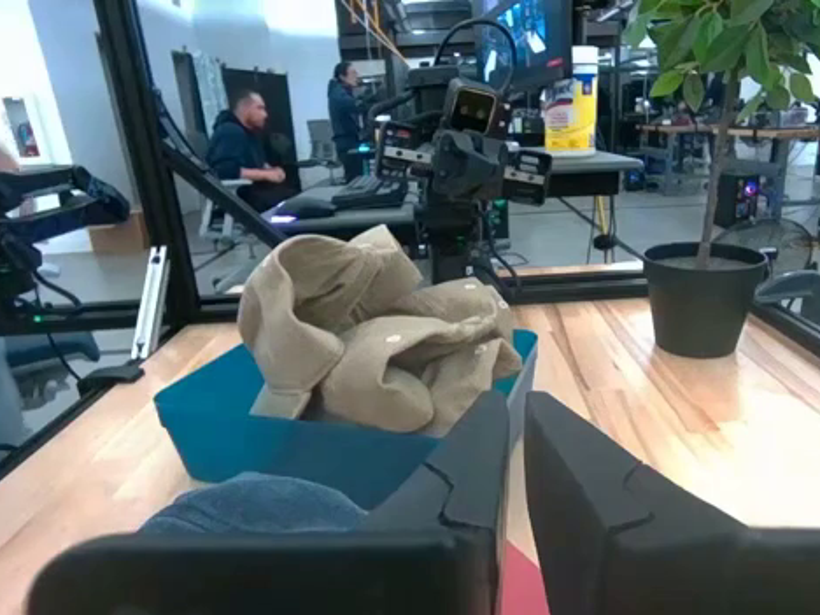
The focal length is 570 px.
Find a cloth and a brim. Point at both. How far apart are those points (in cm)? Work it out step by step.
Cloth: pixel (260, 505), depth ≈ 18.3 cm
Brim: pixel (275, 405), depth ≈ 38.4 cm
Offset in the image plane ≈ 6.1 cm
Depth offset = 38.4 − 18.3 = 20.1 cm
Total distance = √(offset in the image plane² + depth offset²) = √(6.1² + 20.1²) = 21.0 cm
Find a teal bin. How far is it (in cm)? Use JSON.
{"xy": [356, 458], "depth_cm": 36.4}
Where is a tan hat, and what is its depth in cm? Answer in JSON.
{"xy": [298, 351], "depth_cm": 33.9}
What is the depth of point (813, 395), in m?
0.500
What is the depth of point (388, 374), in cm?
31.9
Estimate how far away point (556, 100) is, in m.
1.192
